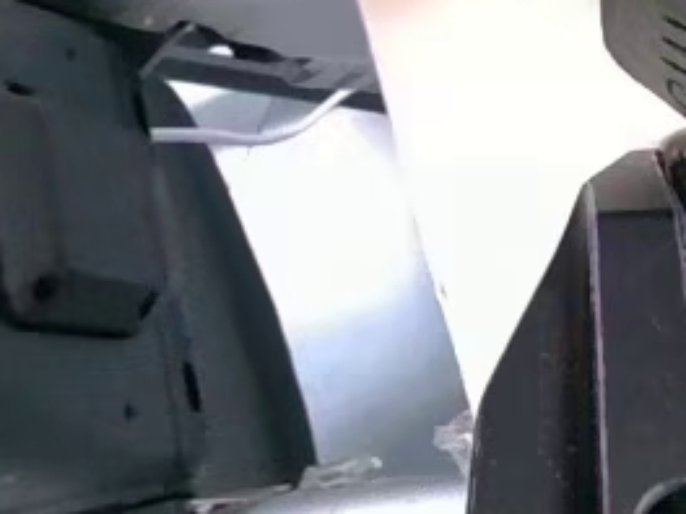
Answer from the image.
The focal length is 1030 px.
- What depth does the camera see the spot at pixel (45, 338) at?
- 9.6 inches or so.
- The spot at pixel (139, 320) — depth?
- 10.4 inches, roughly.
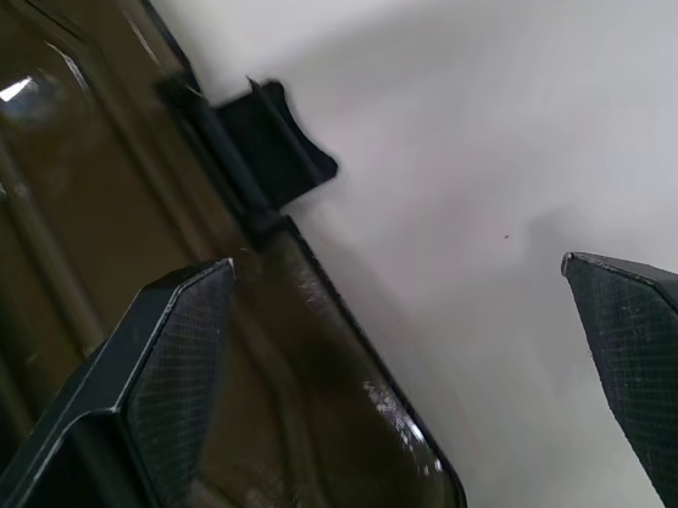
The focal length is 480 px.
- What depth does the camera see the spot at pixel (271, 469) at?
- 4.2 inches or so.
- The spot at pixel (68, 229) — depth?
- 4.8 inches, roughly.
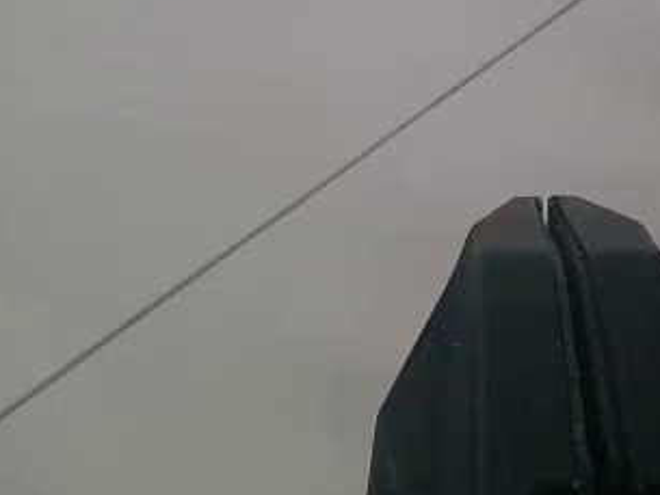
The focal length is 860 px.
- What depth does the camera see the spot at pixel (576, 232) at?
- 3.1 inches or so.
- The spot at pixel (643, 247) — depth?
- 3.0 inches, roughly.
